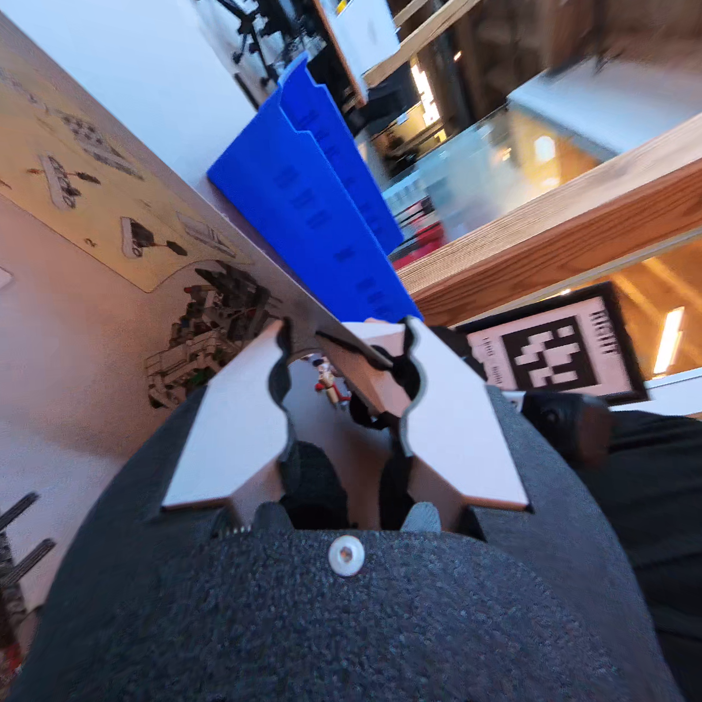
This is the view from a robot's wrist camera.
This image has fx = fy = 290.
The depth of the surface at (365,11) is 278.2 centimeters.
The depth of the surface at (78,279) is 14.6 centimeters.
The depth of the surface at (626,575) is 5.1 centimeters.
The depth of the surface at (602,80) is 322.8 centimeters.
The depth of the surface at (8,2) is 16.9 centimeters.
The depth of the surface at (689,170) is 59.4 centimeters.
